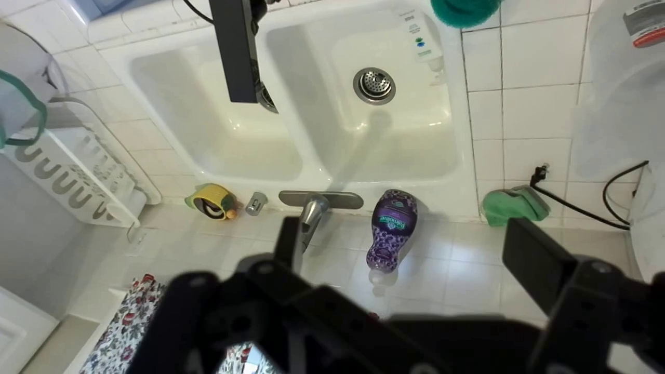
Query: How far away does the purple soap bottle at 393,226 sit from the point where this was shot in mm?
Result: The purple soap bottle at 393,226 has a depth from the camera of 875 mm.
